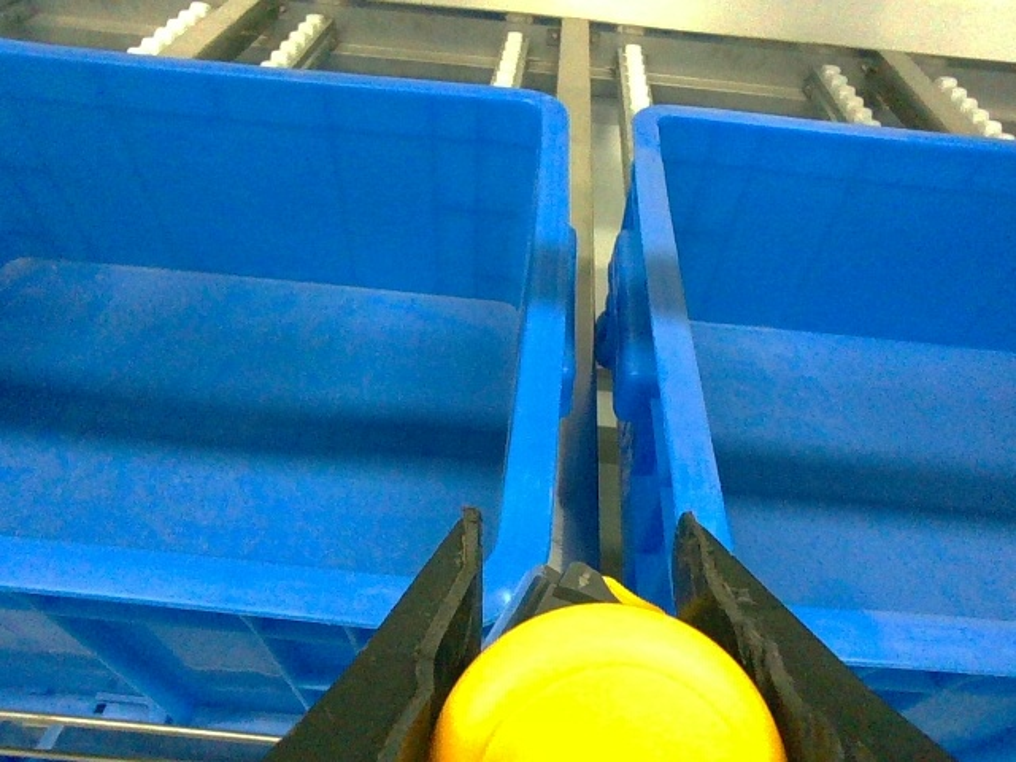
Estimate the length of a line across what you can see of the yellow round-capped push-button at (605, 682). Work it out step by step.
Physical size ≈ 3.1 cm
Opposite edges: (457, 682), (751, 682)
Size in pixels = 751 - 457 = 294 px
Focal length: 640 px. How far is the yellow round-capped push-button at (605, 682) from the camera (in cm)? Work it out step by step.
Distance from the camera = focal length × physical size / size in pixels = 640 × 3.1 / 294 = 6.7 cm
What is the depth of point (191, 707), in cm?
27.7
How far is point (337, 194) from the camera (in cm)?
41.9
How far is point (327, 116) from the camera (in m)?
0.38
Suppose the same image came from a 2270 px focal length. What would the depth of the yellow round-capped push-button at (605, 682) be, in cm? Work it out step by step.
Distance from the camera = focal length × physical size / size in pixels = 2270 × 3.1 / 294 = 23.9 cm
